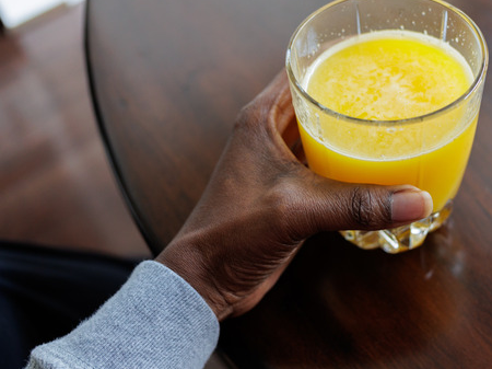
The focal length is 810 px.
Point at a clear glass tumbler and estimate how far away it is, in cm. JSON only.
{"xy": [395, 138], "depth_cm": 32.4}
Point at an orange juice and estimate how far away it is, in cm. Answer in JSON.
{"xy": [386, 101], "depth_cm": 34.4}
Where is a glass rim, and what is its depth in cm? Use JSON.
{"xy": [403, 120], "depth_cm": 31.2}
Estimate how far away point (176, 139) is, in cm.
43.1
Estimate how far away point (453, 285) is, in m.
0.36
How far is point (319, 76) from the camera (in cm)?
36.5
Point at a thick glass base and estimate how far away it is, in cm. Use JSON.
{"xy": [399, 233], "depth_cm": 38.3}
